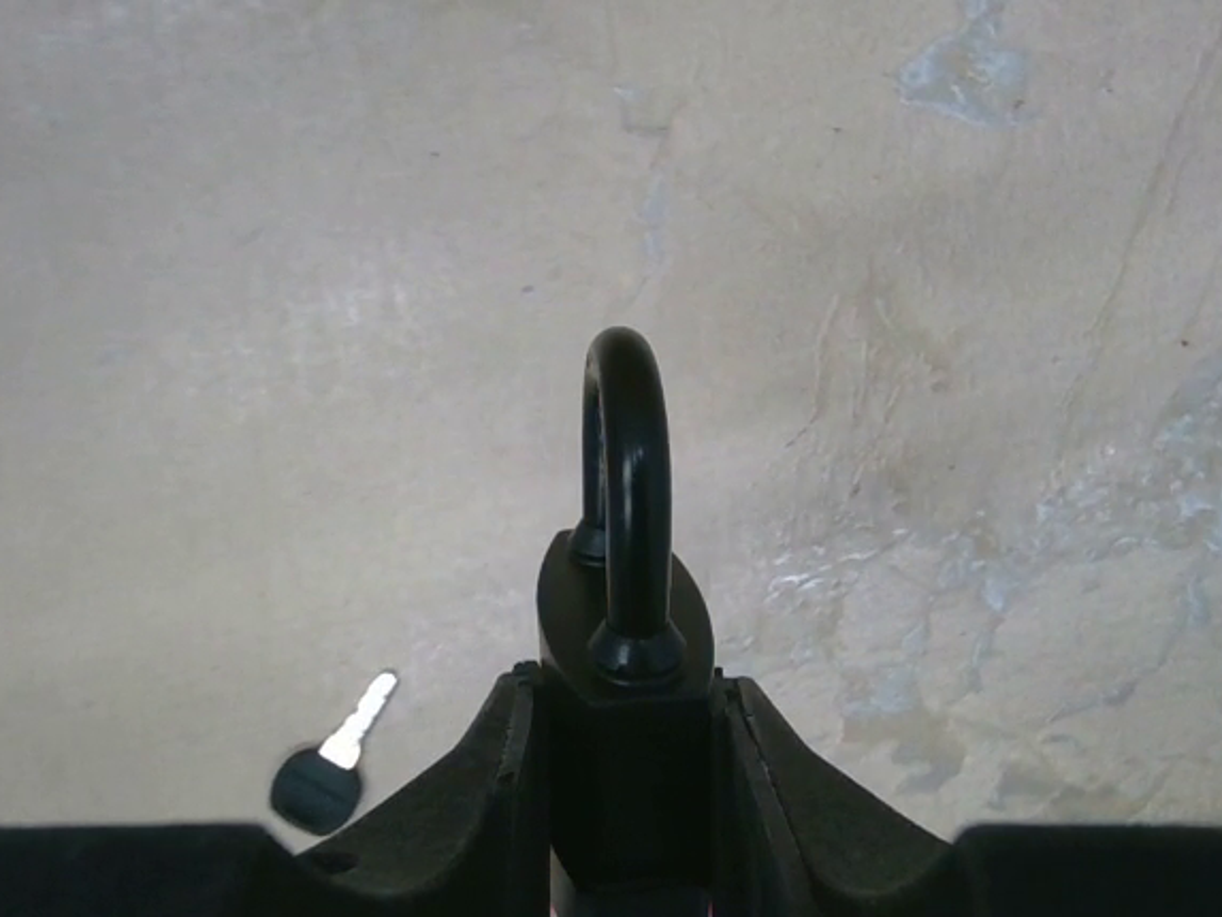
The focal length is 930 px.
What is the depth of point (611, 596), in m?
0.13
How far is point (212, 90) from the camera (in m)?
0.23
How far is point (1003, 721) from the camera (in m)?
0.27
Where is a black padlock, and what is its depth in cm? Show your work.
Location: (619, 602)
Edges: (543, 649), (714, 644)
Apparent size = sqrt((714 - 543)^2 + (649 - 644)^2) = 171 px
Real size ≈ 2.4 cm
Depth = focal length * real size / apparent size = 930 * 2.4 / 171 = 13.1 cm
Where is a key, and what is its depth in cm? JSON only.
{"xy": [318, 787], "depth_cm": 28.5}
